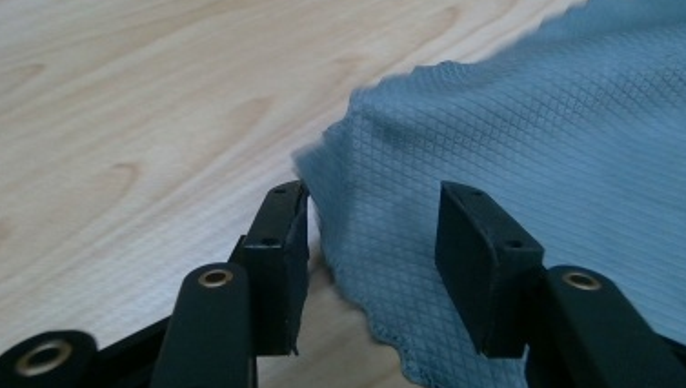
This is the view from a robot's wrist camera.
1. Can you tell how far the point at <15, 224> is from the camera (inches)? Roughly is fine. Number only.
5
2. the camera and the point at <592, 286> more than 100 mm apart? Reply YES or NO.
NO
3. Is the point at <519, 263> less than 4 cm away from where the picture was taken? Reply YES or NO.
NO
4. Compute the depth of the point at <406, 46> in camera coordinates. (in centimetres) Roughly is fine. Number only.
15
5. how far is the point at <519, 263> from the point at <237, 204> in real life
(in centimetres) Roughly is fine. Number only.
8
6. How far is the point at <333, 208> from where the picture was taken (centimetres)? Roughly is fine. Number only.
10
